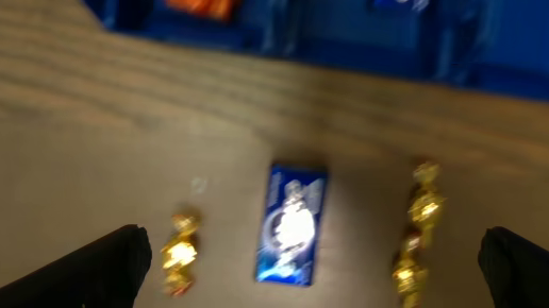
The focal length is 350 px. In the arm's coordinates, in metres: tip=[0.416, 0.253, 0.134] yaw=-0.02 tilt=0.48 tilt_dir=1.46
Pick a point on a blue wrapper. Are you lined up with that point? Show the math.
Blue wrapper: at (288, 235)
Where the gripper would land: (313, 160)
Gap right in the picture ~ -0.014 m
Gap up in the picture ~ -0.045 m
Picture right, in the arm's axes = (cos(yaw), sin(yaw)) = (cos(-0.02), sin(-0.02)) = (1.000, -0.020)
Picture up, in the arm's axes = (-sin(yaw), cos(yaw)) = (0.020, 1.000)
Move = gap right * picture right + gap up * picture up = -0.014 * (1.000, -0.020) + (-0.045) * (0.020, 1.000) = (-0.015, -0.045) m
Goal = tip + move = (0.416, 0.253) + (-0.015, -0.045) = (0.401, 0.208) m
Distance to move = sqrt((-0.015)**2 + (-0.045)**2) = 0.047 m
Lined up (within 0.02 m)? 0.047 >= 0.02, so no
